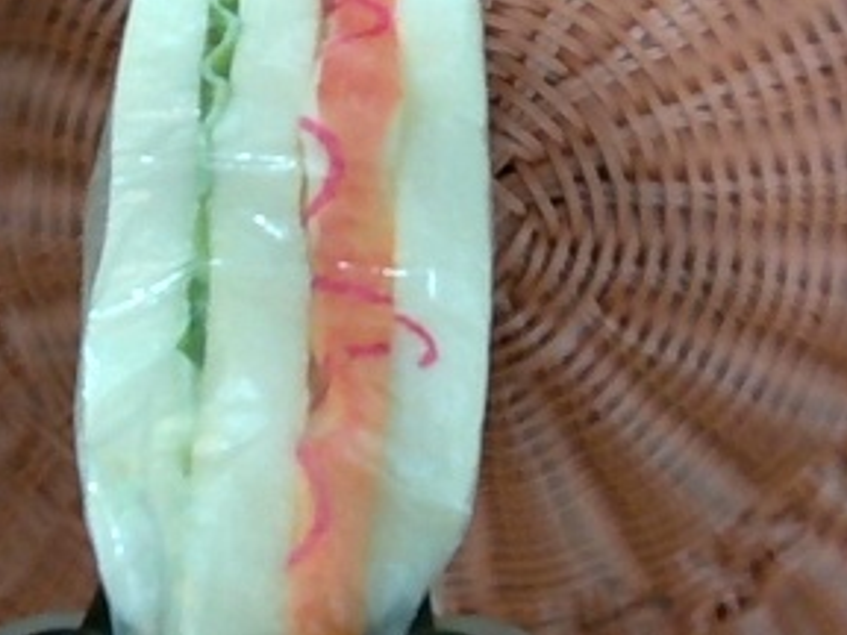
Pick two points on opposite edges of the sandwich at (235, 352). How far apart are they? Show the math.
True size ≈ 4.9 cm
Endpoints: (81, 349), (487, 359)
Apparent size = √((487 − 81)² + (359 − 349)²) = 406 px
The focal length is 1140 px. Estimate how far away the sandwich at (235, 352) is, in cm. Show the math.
Distance = focal length × true size ÷ apparent size = 1140 × 4.9 ÷ 406 = 13.8 cm
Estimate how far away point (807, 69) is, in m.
0.231
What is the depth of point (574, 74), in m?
0.240
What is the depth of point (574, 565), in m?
0.272
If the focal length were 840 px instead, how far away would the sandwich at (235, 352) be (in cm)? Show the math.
Distance = focal length × true size ÷ apparent size = 840 × 4.9 ÷ 406 = 10.1 cm
